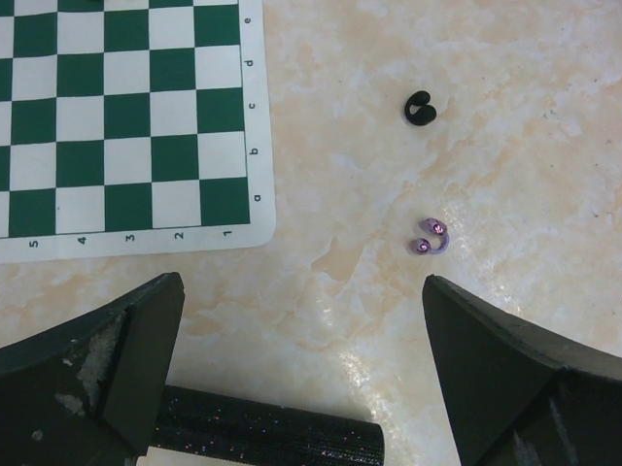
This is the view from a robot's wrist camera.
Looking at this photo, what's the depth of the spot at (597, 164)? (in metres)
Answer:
0.336 metres
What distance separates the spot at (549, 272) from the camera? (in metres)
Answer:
0.323 metres
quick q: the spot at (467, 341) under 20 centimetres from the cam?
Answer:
Yes
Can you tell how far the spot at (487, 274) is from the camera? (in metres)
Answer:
0.322 metres
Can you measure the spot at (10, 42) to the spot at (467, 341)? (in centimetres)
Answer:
40.9 centimetres
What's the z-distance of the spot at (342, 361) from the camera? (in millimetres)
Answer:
309 millimetres
